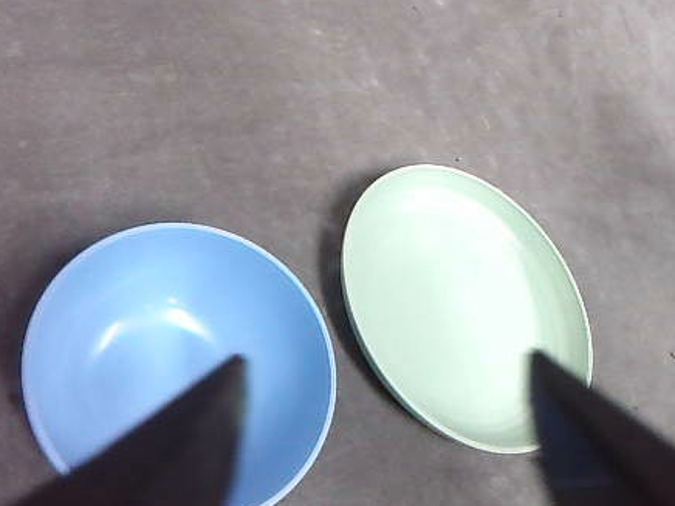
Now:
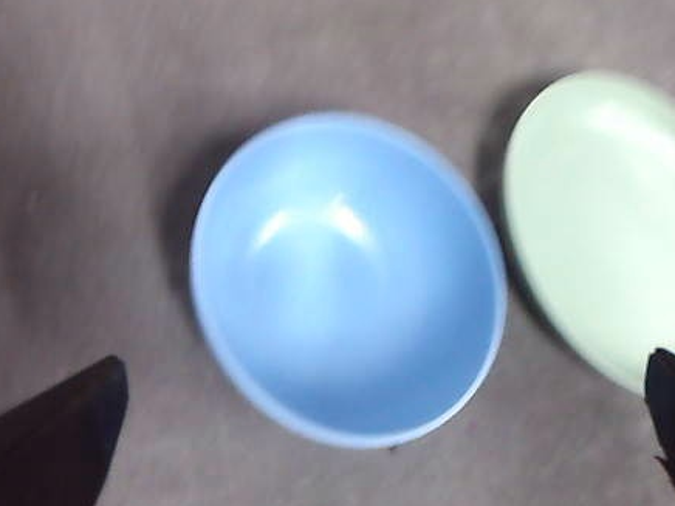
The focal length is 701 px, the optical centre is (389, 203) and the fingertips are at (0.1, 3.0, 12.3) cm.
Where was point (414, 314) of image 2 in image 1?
[254, 401]
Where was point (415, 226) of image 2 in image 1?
[254, 318]
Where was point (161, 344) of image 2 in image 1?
[3, 460]
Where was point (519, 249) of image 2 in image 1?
[360, 330]
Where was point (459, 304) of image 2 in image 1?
[297, 385]
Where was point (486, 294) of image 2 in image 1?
[322, 374]
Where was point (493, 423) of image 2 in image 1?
[345, 502]
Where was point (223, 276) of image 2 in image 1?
[61, 387]
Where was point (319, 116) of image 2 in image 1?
[156, 224]
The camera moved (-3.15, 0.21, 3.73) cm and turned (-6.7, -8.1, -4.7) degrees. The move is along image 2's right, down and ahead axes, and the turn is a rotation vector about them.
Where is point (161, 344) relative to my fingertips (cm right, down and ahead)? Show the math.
In image 1: (3, 460)
Lens distortion: small
Corrected for the turn = (3, 460) rotated by (6.7, 8.1, 4.7) degrees = (119, 332)
Parallax in x = 119 − 161 = -42 px
Pixels from centre = 119 − 389 = -270 px
Depth = (focal length × move right − pixels from centre × move ahead) ÷ parallax = (701 × (-3.15) − (-270) × 3.73) ÷ (-42) = (-2208.15 − (-1007.1)) ÷ (-42) = -1201.05 ÷ (-42) = 28.6 cm
Right of the camera = (x − centre x) × depth ÷ focal length = (161 − 389) × 28.6 ÷ 701 = -9.3 cm
Down from the camera = (y − centre y) × depth ÷ focal length = (344 − 203) × 28.6 ÷ 701 = 5.8 cm
From the fingertips = (right, down, depth) − fingertips = (-9.3, 5.8, 28.6) − (0.1, 3.0, 12.3) = (-9.4, 2.8, 16.3) cm
Between the fingers? no
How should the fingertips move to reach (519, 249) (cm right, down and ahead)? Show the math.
In image 1: (360, 330)
Lens distortion: small
Corrected for the turn = (360, 330) rotated by (6.7, 8.1, 4.7) degrees = (452, 248)
Parallax in x = 452 − 519 = -67 px
Pixels from centre = 452 − 389 = 63 px
Depth = (focal length × move right − pixels from centre × move ahead) ÷ parallax = (701 × (-3.15) − 63 × 3.73) ÷ (-67) = (-2208.15 − 234.99) ÷ (-67) = -2443.14 ÷ (-67) = 36.5 cm
Right of the camera = (x − centre x) × depth ÷ focal length = (519 − 389) × 36.5 ÷ 701 = 6.8 cm
Down from the camera = (y − centre y) × depth ÷ focal length = (249 − 203) × 36.5 ÷ 701 = 2.4 cm
From the fingertips = (right, down, depth) − fingertips = (6.8, 2.4, 36.5) − (0.1, 3.0, 12.3) = (6.7, -0.6, 24.2) cm
Between the fingers? no
